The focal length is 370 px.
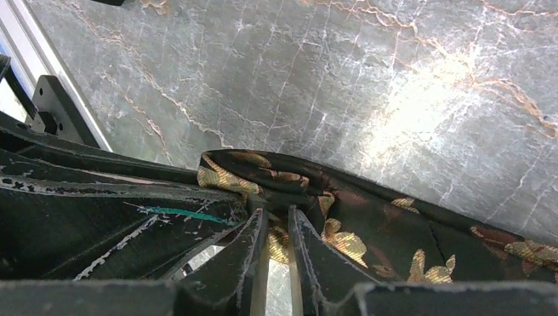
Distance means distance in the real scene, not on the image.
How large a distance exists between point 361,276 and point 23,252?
101 mm

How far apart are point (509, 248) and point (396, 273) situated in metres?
0.04

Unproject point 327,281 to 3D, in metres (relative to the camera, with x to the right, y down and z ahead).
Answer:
(0.010, 0.026, 0.076)

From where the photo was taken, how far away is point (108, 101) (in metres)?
0.27

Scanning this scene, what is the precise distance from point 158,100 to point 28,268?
0.14m

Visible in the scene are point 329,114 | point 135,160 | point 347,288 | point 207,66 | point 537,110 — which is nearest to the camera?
point 347,288

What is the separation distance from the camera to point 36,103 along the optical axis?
0.31 metres

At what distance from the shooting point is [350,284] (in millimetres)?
75

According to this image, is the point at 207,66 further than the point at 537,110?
Yes

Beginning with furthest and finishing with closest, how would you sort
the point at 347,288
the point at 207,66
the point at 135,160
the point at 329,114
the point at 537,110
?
the point at 207,66, the point at 329,114, the point at 135,160, the point at 537,110, the point at 347,288

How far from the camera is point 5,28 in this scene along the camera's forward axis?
354 millimetres

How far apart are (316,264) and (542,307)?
0.06 metres

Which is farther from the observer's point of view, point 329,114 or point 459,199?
point 329,114

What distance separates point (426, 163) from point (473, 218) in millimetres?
27

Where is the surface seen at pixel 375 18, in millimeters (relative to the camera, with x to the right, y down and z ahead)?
(39, -57, 152)

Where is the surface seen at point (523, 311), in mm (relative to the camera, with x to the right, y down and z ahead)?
(22, 14, 32)

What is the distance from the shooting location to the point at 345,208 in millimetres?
157

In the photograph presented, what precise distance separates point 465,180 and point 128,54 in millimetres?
219

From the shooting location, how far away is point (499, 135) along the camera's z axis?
13.0 centimetres

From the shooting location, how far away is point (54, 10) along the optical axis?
0.30 meters

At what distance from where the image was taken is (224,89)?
20.3 centimetres

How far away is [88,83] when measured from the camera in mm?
283

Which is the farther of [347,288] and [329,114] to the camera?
[329,114]
